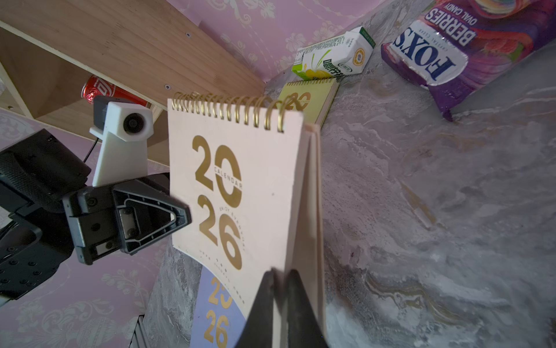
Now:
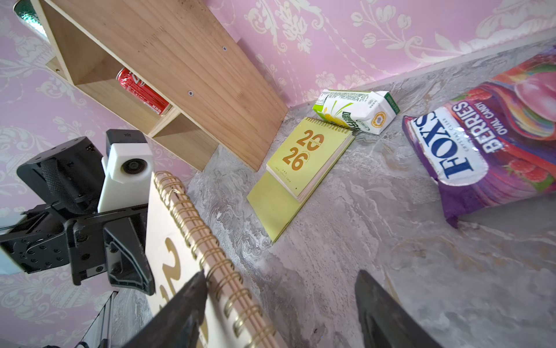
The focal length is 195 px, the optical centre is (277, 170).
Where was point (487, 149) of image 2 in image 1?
[463, 42]
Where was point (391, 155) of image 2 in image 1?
[378, 86]
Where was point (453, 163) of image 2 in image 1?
[437, 66]
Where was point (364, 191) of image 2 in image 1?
[362, 126]
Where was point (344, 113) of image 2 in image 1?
[325, 62]
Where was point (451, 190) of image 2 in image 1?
[441, 88]
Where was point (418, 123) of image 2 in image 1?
[397, 44]
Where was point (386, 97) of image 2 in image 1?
[361, 32]
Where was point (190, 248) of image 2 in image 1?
moved
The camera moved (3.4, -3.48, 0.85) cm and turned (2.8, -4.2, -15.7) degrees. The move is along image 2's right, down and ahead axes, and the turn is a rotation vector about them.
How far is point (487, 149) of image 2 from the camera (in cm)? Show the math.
In image 1: (463, 42)
Lens distortion: small, but non-square pixels can throw off triangulation
Depth ~ 16.9 cm
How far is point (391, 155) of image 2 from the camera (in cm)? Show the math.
In image 1: (378, 86)
Lens distortion: small, but non-square pixels can throw off triangulation
Depth ~ 26.1 cm
